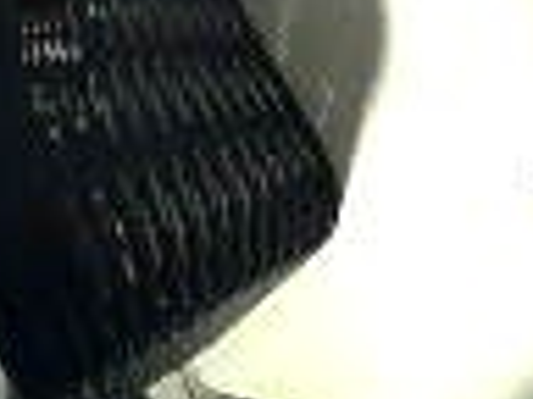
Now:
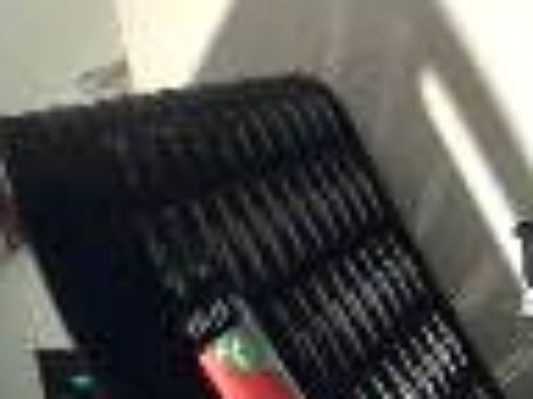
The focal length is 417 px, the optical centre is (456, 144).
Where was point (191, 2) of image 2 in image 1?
out of view
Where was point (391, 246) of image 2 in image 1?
out of view
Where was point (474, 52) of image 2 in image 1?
out of view
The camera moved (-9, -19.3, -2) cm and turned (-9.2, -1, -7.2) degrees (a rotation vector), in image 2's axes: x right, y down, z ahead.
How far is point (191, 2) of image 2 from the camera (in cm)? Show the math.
Same point in image 1: out of view, so can't triangulate
Depth by eye: about 26.5 cm
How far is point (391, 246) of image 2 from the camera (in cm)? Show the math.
Same point in image 1: out of view, so can't triangulate
Depth by eye: about 18.4 cm
